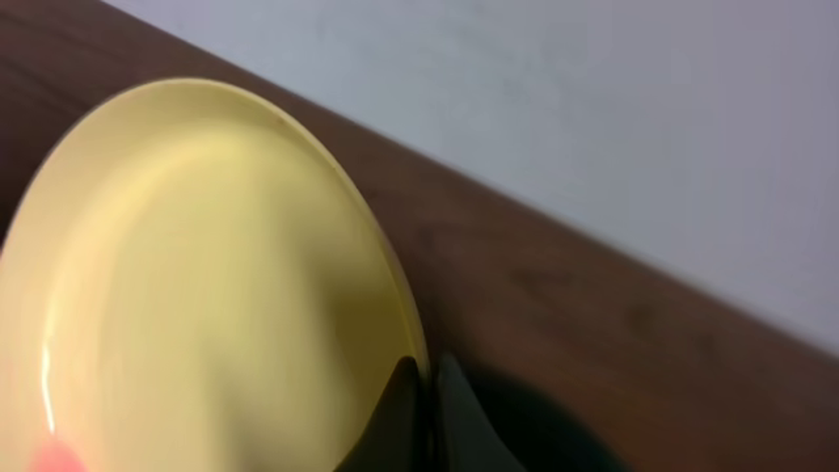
<question>In order to align with the wet yellow plate at [211, 327], should the arm translate left or right?</question>
<answer>Left.</answer>
<question>If the gripper moves 26 mm in the direction it points, is it still short of the wet yellow plate at [211, 327], or not?</question>
<answer>Yep.</answer>
